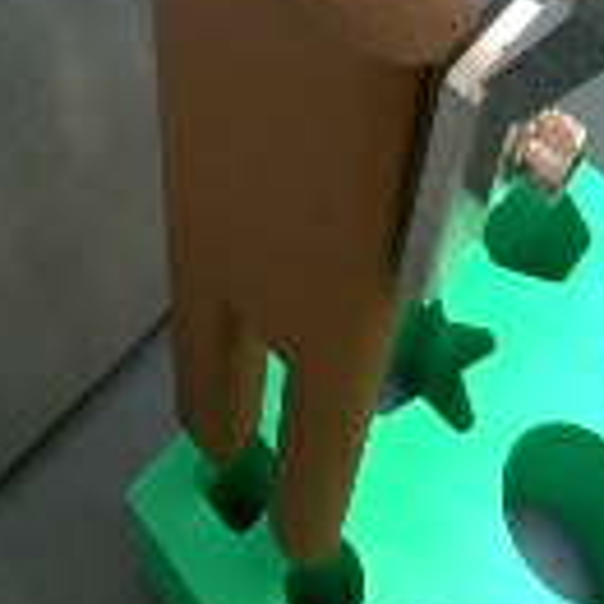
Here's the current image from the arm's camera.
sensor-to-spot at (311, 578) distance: 0.265m.
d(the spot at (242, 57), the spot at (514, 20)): 0.049m.
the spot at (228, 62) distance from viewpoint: 0.134m.
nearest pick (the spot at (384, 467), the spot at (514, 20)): The spot at (514, 20).
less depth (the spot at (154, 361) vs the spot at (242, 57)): The spot at (242, 57).
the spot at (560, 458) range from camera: 0.285m.
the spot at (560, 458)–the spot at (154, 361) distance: 0.174m.
